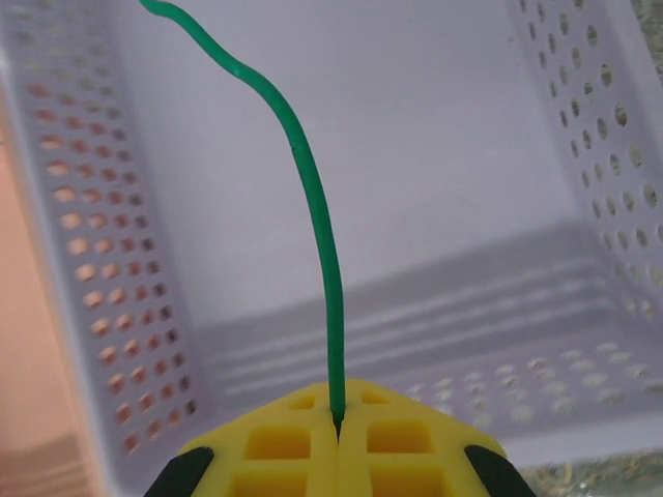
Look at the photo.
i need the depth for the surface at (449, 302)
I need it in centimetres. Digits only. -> 21.8
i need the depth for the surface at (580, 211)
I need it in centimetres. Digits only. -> 19.4
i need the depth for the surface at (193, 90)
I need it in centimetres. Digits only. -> 26.1
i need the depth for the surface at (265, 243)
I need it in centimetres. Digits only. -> 24.8
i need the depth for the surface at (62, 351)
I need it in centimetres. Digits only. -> 19.2
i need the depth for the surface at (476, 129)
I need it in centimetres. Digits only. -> 21.3
